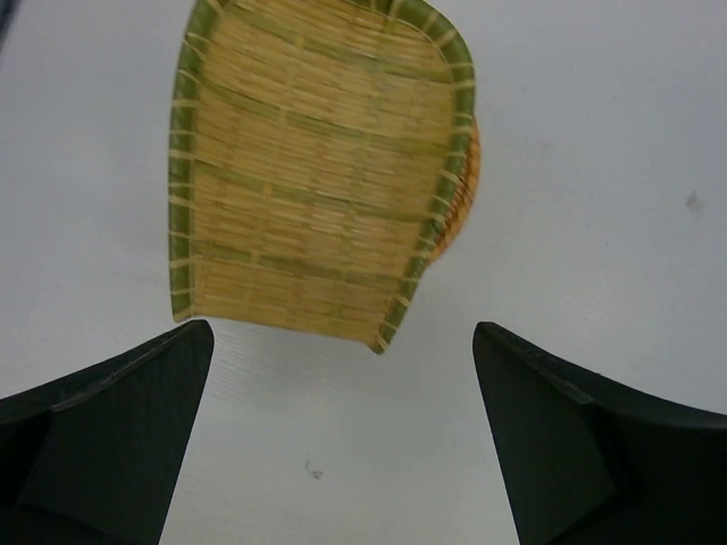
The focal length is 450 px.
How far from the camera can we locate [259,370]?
311 mm

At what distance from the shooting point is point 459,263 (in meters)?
0.322

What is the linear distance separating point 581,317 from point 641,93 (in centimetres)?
17.3

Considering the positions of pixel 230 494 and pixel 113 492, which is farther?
pixel 230 494

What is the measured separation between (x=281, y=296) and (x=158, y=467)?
6.16 inches

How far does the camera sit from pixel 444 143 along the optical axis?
27.1cm

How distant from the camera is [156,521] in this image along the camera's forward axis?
0.110 meters

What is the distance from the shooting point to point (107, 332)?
295 mm

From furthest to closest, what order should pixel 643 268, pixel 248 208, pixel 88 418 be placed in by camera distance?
pixel 643 268, pixel 248 208, pixel 88 418

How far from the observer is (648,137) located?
13.04 inches

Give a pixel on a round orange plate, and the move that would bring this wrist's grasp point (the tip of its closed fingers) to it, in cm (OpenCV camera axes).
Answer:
[468,170], offset (7.8, -8.9, 14.6)

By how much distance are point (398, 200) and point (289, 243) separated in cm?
7.3

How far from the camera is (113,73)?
0.914 ft

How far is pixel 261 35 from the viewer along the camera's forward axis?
9.81 inches

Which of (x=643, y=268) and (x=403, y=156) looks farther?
(x=643, y=268)

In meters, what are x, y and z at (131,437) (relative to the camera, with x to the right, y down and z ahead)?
(-0.051, 0.035, 0.098)

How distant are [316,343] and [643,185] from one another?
0.274 metres

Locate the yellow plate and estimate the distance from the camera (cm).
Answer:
(318,193), 27.5 cm

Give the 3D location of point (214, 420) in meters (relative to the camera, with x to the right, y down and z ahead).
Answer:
(-0.102, 0.099, 0.311)
